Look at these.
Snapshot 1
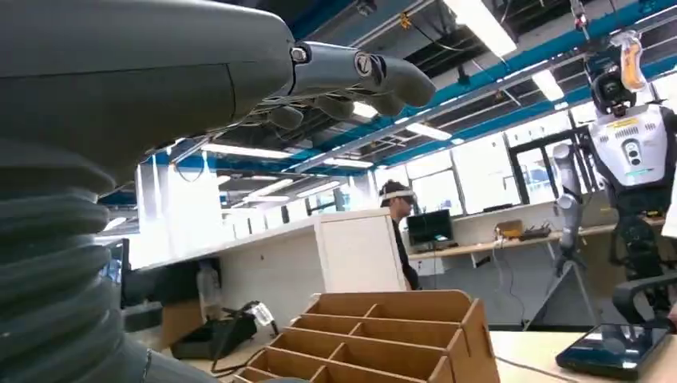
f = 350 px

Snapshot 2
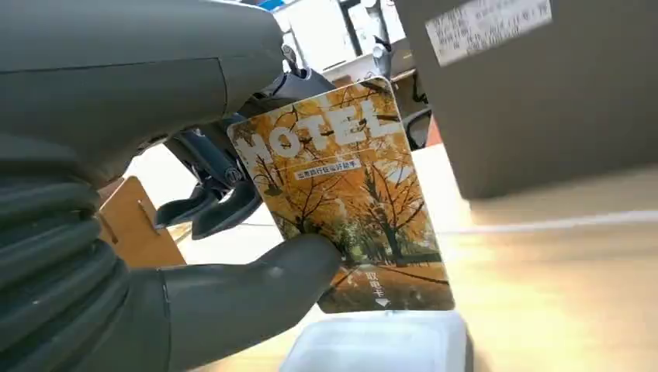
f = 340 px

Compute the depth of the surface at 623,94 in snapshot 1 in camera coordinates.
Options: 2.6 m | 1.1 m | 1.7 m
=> 1.7 m
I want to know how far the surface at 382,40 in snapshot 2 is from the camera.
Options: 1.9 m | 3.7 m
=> 1.9 m
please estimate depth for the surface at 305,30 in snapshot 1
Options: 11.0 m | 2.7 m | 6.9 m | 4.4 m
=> 2.7 m
